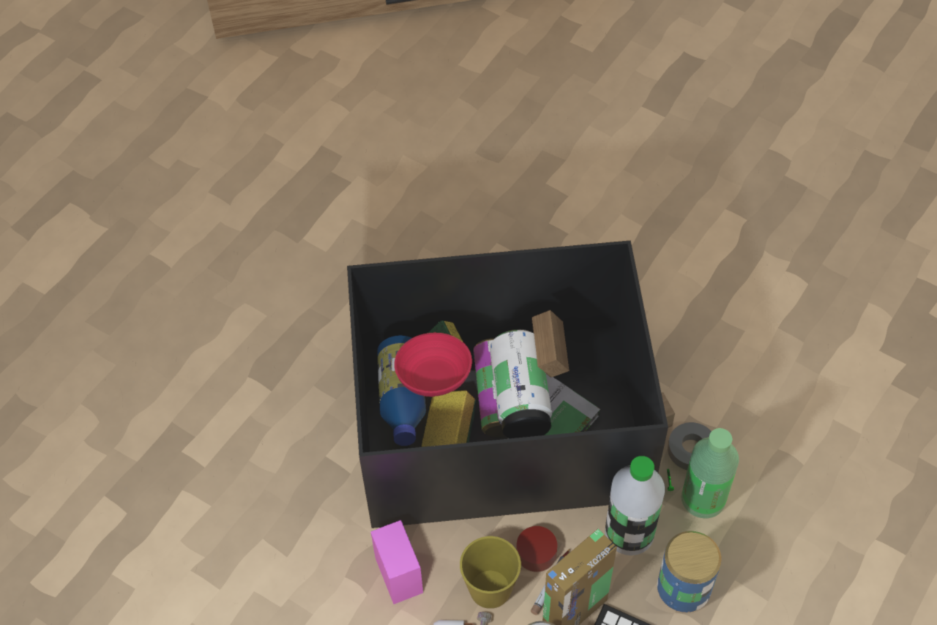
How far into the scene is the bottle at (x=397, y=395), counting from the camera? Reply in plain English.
The bottle at (x=397, y=395) sits about 6.3 feet away.
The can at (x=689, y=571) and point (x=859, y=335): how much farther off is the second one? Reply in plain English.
About 1.1 feet further away.
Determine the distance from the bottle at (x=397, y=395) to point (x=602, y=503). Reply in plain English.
Looks like 1.1 feet.
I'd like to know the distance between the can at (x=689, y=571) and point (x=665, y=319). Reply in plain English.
Best guess: 1.6 feet.
